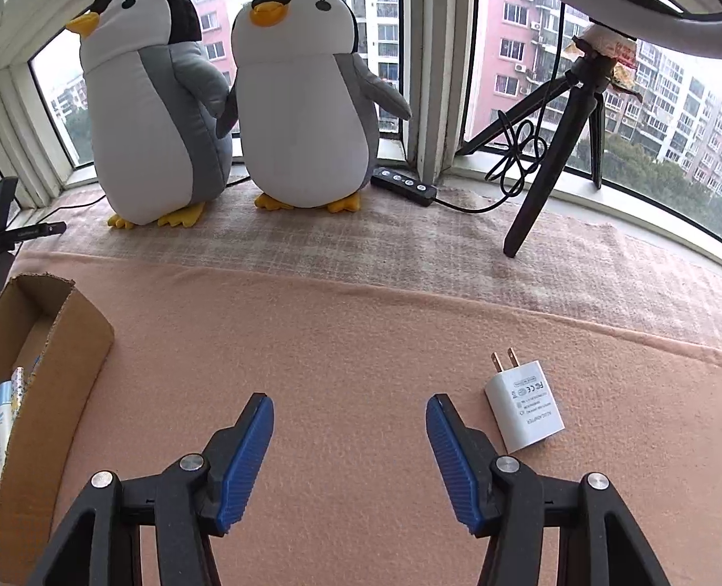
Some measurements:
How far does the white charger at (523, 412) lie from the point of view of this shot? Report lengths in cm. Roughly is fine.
About 16 centimetres.
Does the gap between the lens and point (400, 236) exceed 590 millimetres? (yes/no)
No.
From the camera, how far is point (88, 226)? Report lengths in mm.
About 336 millimetres.
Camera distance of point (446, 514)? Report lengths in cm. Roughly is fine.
About 14 centimetres.
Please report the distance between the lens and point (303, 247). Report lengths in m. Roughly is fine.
About 0.27 metres.
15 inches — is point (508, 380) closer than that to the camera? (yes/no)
Yes.
